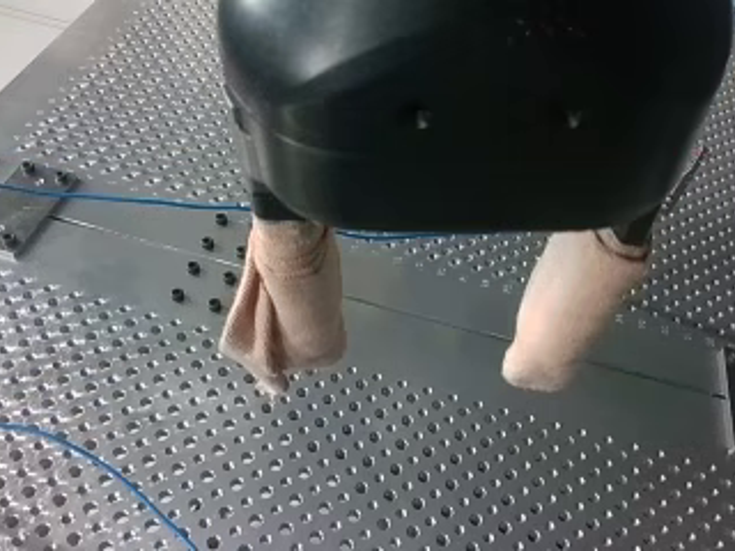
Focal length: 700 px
**Question:** From this vantage point, how far off is the small bolted plate at pixel column 10, row 212?
**Answer:** 58.6 cm

**Question:** Not the pixel distance, the real one: how far is point column 272, row 407 from the small bolted plate at pixel column 10, row 212?
**Answer:** 27.9 cm

**Question:** Please estimate how far point column 669, row 490 lies from point column 152, row 322.
**Answer:** 40.2 cm

**Question:** depth of point column 152, row 322
**Answer:** 53.7 cm

